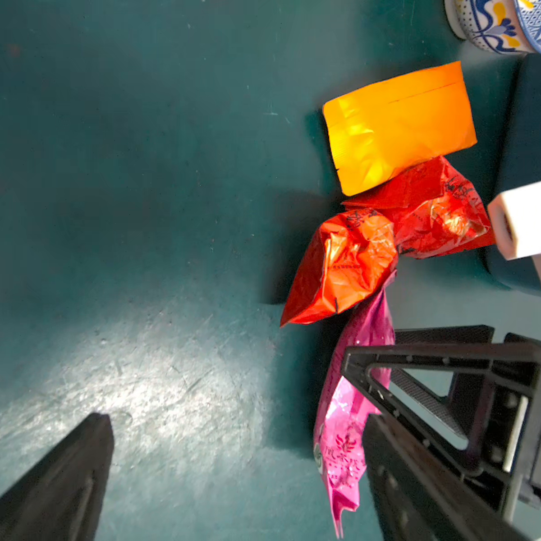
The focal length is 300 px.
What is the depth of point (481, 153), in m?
0.270
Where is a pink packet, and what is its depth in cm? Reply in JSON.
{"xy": [344, 406], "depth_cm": 17.0}
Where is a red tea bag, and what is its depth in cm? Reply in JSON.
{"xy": [431, 204], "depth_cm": 17.2}
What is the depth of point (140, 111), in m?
0.140
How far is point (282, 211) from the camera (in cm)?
18.0
